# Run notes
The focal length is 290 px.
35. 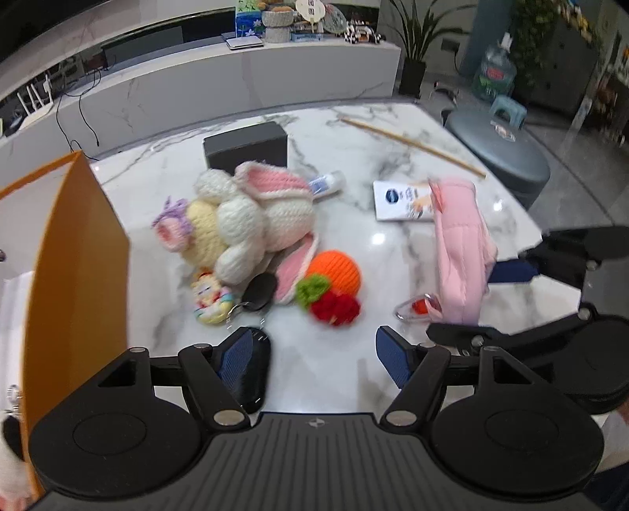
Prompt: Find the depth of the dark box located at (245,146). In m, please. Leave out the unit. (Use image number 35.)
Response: 0.234

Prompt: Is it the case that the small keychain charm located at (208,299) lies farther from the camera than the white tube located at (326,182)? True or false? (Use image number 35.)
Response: False.

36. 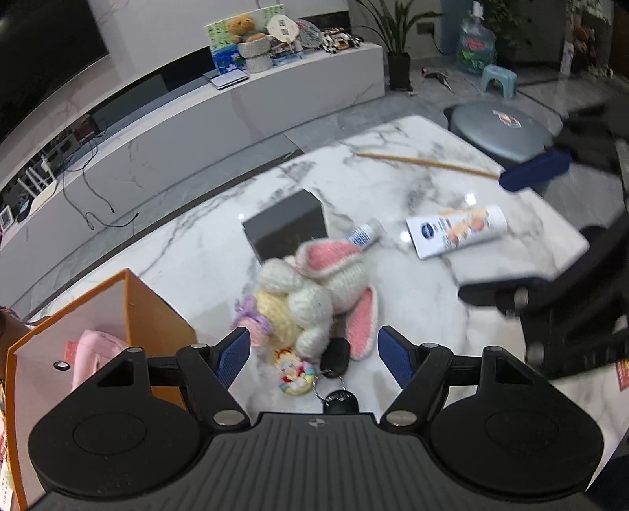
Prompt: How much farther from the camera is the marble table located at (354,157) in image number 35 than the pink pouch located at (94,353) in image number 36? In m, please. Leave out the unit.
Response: 0.150

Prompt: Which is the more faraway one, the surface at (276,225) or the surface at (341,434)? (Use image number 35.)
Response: surface at (276,225)

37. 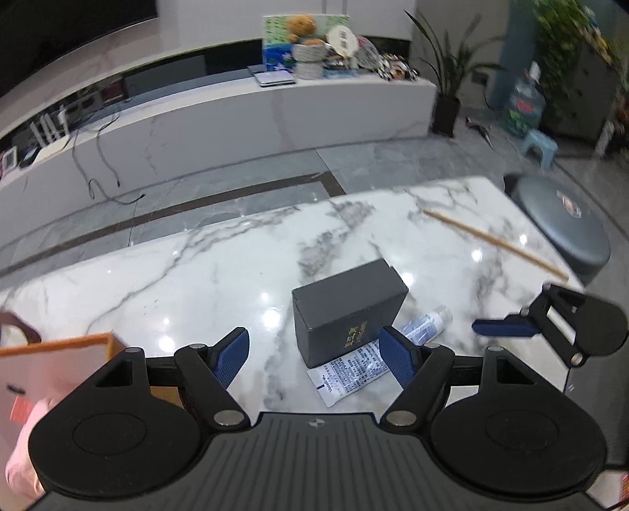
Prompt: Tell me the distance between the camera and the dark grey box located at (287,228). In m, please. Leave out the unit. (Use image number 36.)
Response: 0.263

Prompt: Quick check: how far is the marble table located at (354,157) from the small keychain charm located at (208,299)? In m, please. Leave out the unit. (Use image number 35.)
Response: 0.245

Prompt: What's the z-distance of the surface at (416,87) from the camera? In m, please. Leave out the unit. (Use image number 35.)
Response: 1.360

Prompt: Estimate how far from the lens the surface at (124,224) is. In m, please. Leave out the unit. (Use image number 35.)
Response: 0.269

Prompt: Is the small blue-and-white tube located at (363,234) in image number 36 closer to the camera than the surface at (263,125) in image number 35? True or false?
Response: False.

